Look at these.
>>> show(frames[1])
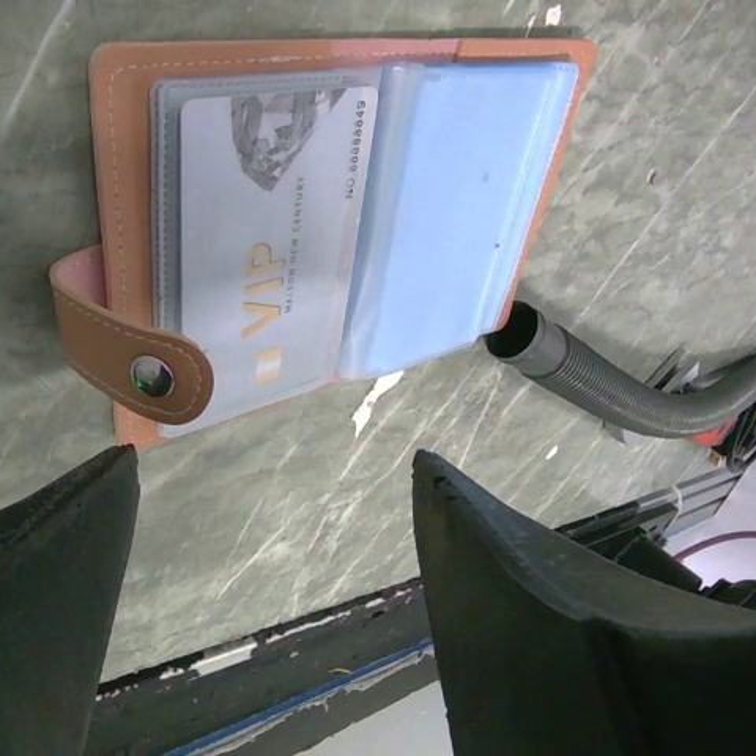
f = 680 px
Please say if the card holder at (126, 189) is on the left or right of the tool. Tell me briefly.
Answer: Left, as far as I can tell.
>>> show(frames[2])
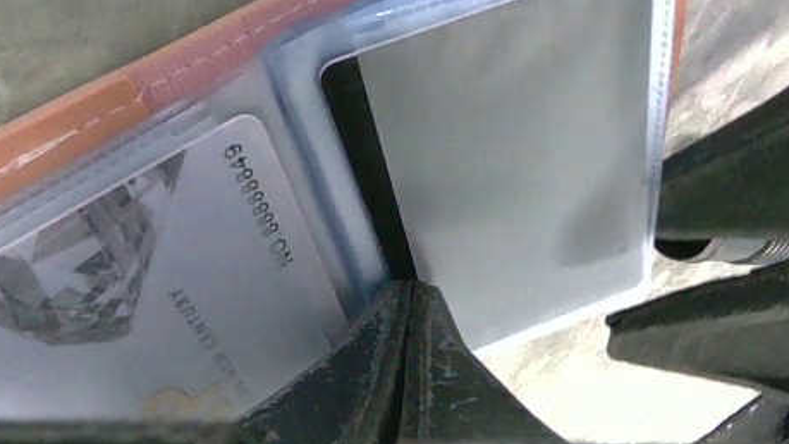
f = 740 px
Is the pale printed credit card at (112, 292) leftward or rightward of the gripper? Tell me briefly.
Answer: Hmm, left.
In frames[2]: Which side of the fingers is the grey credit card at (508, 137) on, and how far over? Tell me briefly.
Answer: Best guess: 17 mm right.
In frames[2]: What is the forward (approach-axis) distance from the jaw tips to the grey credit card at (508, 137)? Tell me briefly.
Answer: About 12 mm.
